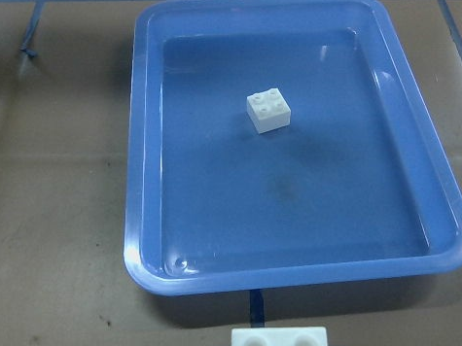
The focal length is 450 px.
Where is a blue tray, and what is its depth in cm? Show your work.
Pixel: (339, 194)
Edge pixels: (129, 151), (433, 126)
Span in the image = sqrt((433 - 129)^2 + (151 - 126)^2) = 305 px
True span: about 26.2 cm
Distance = focal length * true span / span in the image = 450 * 26.2 / 305 = 38.7 cm
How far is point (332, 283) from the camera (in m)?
0.348
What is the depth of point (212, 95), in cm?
45.4
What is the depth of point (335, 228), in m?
0.374
